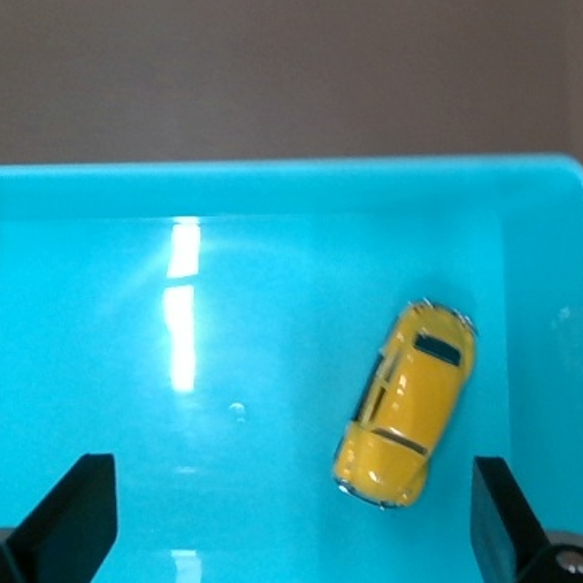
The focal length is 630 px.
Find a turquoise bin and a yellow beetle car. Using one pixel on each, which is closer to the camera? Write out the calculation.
Turquoise bin: pixel (184, 320), depth ≈ 34.0 cm
Yellow beetle car: pixel (420, 373), depth ≈ 30.3 cm
Comparison: 30.3 < 34.0
Closer to the camera: yellow beetle car
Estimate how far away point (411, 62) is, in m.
0.356
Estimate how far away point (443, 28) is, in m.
0.359
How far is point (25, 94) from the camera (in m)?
0.352
